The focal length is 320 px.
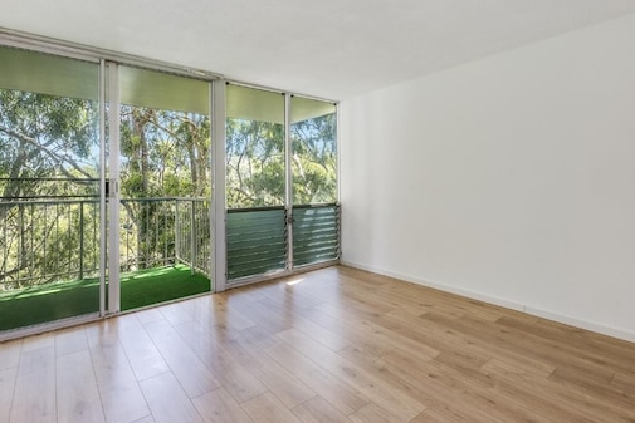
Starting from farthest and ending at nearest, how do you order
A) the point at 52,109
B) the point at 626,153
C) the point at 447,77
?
1. the point at 447,77
2. the point at 52,109
3. the point at 626,153

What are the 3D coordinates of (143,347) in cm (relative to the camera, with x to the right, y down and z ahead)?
(-122, 95, 238)

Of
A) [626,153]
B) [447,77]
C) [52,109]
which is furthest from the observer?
[447,77]

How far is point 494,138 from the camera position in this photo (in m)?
2.97

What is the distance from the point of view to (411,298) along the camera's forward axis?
3.29m

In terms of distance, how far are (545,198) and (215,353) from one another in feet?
9.31

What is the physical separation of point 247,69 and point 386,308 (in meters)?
2.71

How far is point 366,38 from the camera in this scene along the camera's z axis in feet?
8.36

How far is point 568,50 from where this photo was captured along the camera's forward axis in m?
2.45

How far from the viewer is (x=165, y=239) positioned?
4.38 metres

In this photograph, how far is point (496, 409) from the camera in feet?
5.37

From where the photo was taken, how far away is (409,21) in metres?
2.28

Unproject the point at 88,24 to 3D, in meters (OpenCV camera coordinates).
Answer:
(-1.64, -1.35, 2.30)

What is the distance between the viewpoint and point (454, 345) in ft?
7.54

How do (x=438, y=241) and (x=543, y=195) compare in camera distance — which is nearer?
(x=543, y=195)

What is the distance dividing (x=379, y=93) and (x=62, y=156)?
10.9ft

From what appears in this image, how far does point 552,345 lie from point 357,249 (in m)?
2.51

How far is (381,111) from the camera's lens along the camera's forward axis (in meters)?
3.99

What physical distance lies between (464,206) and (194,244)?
10.8ft

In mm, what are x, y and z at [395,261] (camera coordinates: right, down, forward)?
(963, 603, 3993)

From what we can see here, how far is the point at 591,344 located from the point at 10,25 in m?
4.68

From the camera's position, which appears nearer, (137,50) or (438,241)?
(137,50)

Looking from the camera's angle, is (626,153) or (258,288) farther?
(258,288)
